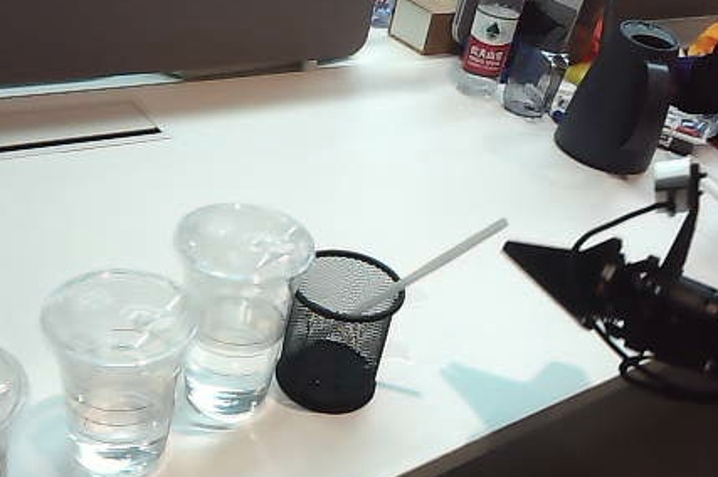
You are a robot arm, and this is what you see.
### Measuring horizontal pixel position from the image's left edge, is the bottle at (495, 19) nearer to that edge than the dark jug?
Yes.

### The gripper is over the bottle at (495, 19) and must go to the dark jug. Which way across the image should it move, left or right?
Right.

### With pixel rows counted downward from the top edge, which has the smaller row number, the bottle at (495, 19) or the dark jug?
The bottle.

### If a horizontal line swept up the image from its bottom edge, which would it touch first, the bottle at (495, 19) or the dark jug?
The dark jug.

